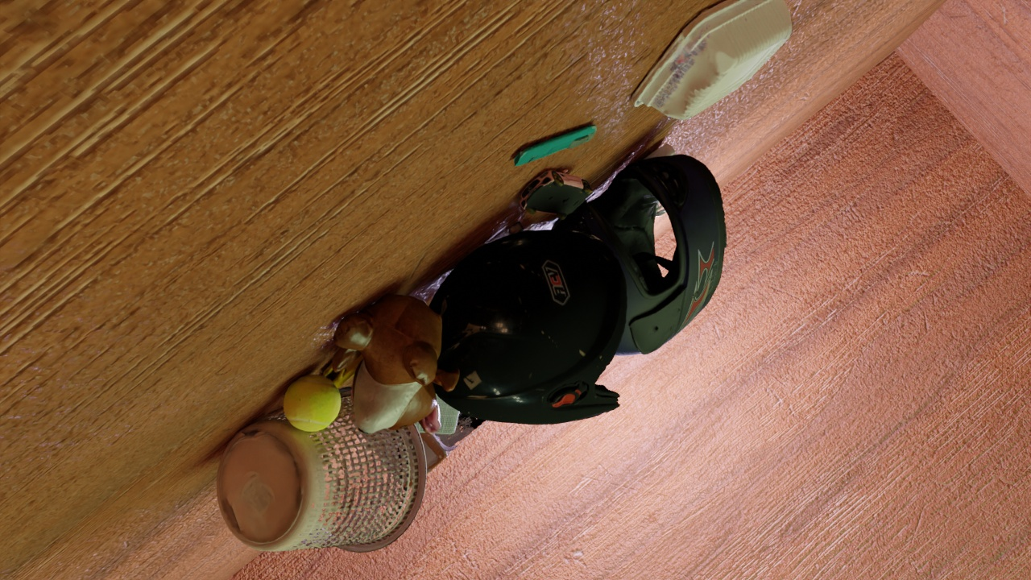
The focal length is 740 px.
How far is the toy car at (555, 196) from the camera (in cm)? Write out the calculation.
Edges: (520, 193), (591, 193)
Actual size ≈ 8.3 cm
Size in pixels = 591 - 520 = 71 px
Depth = focal length · actual size / size in pixels = 740 · 8.3 / 71 = 86.5 cm
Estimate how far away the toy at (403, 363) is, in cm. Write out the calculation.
Edges: (395, 294), (395, 427)
Actual size ≈ 15.0 cm
Size in pixels = 427 - 294 = 133 px
Depth = focal length · actual size / size in pixels = 740 · 15.0 / 133 = 83.5 cm
